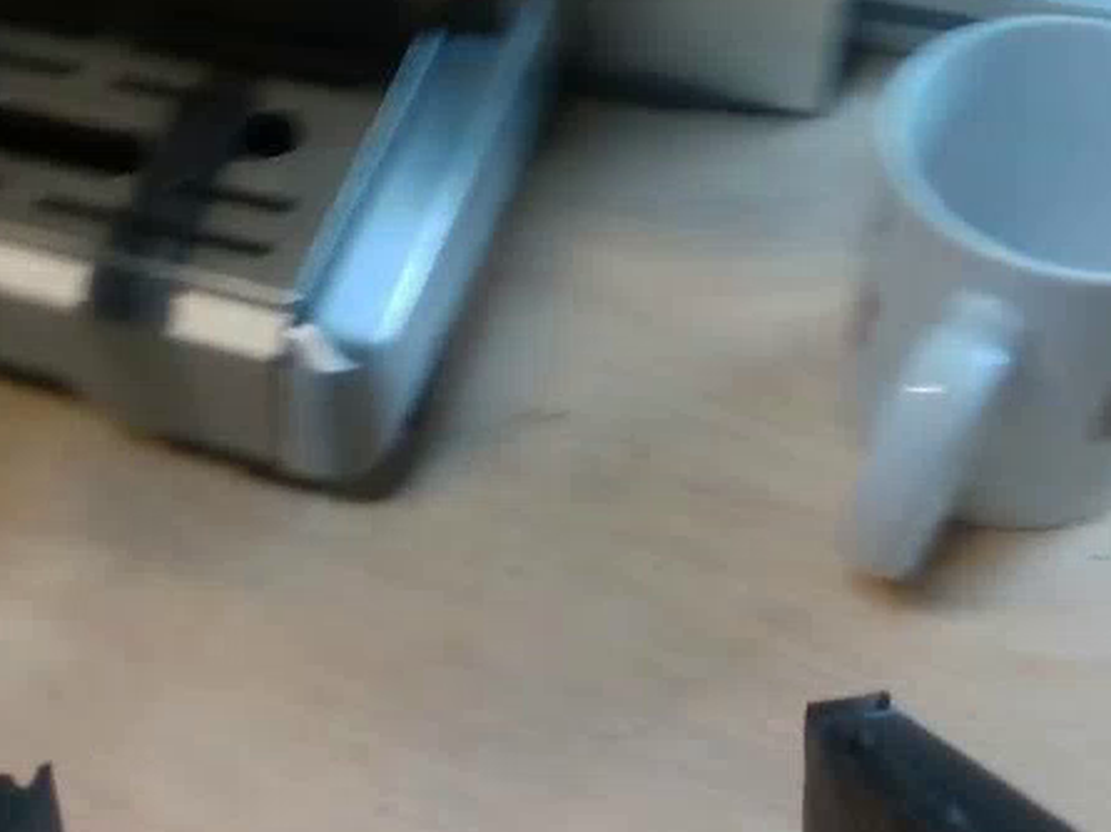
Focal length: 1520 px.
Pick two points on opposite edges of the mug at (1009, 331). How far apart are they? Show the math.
Real size ≈ 12.1 cm
Opposite edges: (1008, 528), (1013, 19)
Apparent size = √((1013 − 1008)² + (528 − 19)²) = 509 px
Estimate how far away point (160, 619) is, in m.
0.40
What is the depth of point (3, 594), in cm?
40.3
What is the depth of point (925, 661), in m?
0.37
